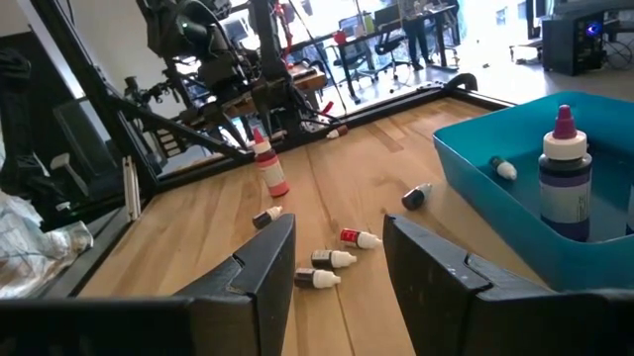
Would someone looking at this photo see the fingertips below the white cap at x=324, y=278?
No.

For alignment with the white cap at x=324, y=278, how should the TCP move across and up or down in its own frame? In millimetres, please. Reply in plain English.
The in-plane displacement from the gripper axis to the white cap at x=324, y=278 amounts to 4 millimetres to the left and 149 millimetres down.

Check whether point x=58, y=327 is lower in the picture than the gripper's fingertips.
Yes.

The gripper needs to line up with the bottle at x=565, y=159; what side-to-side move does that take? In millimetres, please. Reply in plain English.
For the fingers to line up with the bottle at x=565, y=159, the hand should shift 181 millimetres to the right.

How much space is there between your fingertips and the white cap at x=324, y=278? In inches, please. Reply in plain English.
The white cap at x=324, y=278 is located 8.8 inches from the end effector's fingertips.

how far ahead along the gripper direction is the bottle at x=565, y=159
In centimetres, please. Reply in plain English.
Ignoring sideways offset, the bottle at x=565, y=159 is ahead of the fingertips along the approach axis by 14.0 centimetres.

